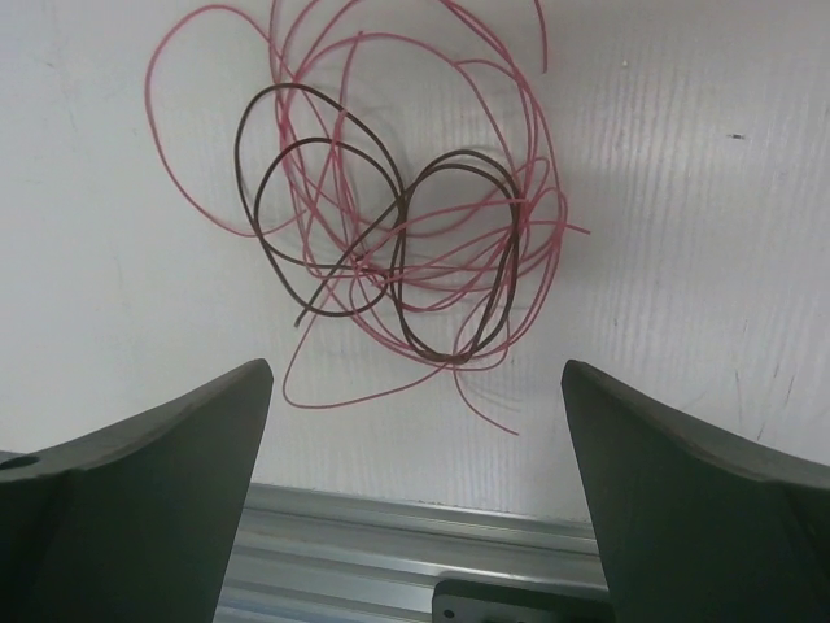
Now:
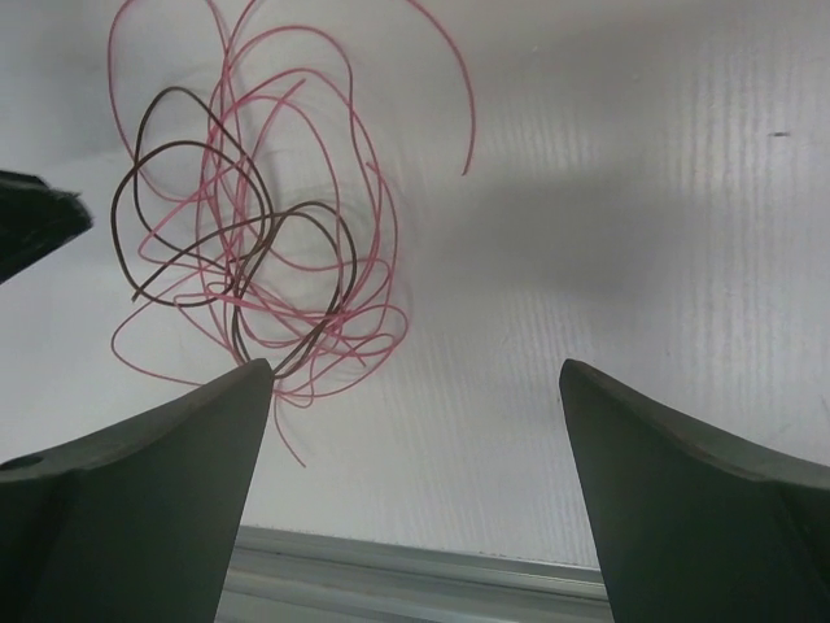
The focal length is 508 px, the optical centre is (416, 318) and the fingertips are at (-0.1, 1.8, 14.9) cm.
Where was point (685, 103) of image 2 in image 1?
[663, 95]
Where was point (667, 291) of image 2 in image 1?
[623, 267]
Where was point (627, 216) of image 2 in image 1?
[599, 194]
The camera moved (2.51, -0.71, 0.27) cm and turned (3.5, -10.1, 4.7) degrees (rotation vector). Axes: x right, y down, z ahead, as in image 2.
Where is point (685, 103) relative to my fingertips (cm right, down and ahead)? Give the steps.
Same point in image 1: (663, 95)
Lens distortion: small
Without the rotation = (663, 95) rotated by (-3.5, 10.1, -4.7) degrees = (756, 85)
Shift in x = 756 − 685 = 71 px
Pixels from centre = 756 − 416 = 340 px
Depth = (focal length × move right − pixels from centre × move ahead) ÷ shift = (508 × 2.51 − 340 × 0.27) ÷ 71 = (1275.08 − 91.8) ÷ 71 = 1183.28 ÷ 71 = 16.7 cm
Right of the camera = (x − centre x) × depth ÷ focal length = (685 − 416) × 16.7 ÷ 508 = 8.8 cm
Down from the camera = (y − centre y) × depth ÷ focal length = (103 − 318) × 16.7 ÷ 508 = -7.1 cm
From the fingertips = (right, down, depth) − fingertips = (8.8, -7.1, 16.7) − (-0.1, 1.8, 14.9) = (8.9, -8.9, 1.8) cm
Between the fingers? no
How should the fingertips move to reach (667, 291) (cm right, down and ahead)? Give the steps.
Same point in image 1: (623, 267)
Lens distortion: small
Without the rotation = (623, 267) rotated by (-3.5, 10.1, -4.7) degrees = (731, 273)
Shift in x = 731 − 667 = 64 px
Pixels from centre = 731 − 416 = 315 px
Depth = (focal length × move right − pixels from centre × move ahead) ÷ shift = (508 × 2.51 − 315 × 0.27) ÷ 64 = (1275.08 − 85.05) ÷ 64 = 1190.03 ÷ 64 = 18.6 cm
Right of the camera = (x − centre x) × depth ÷ focal length = (667 − 416) × 18.6 ÷ 508 = 9.2 cm
Down from the camera = (y − centre y) × depth ÷ focal length = (291 − 318) × 18.6 ÷ 508 = -1.0 cm
From the fingertips = (right, down, depth) − fingertips = (9.2, -1.0, 18.6) − (-0.1, 1.8, 14.9) = (9.3, -2.8, 3.7) cm
Between the fingers? no
